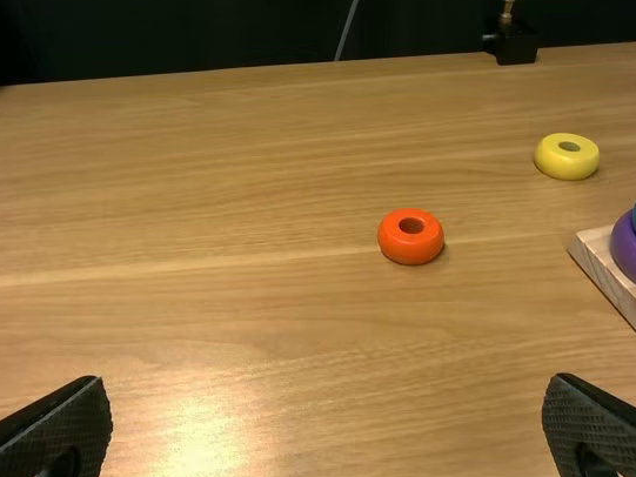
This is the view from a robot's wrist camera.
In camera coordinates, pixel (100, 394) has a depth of 78 mm.
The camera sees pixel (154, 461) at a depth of 212 mm.
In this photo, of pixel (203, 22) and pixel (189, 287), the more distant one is pixel (203, 22).
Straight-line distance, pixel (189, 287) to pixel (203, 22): 406 mm.
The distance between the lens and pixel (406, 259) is 296 mm.
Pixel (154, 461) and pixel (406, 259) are 181 mm apart.
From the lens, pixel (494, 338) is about 255 mm away.
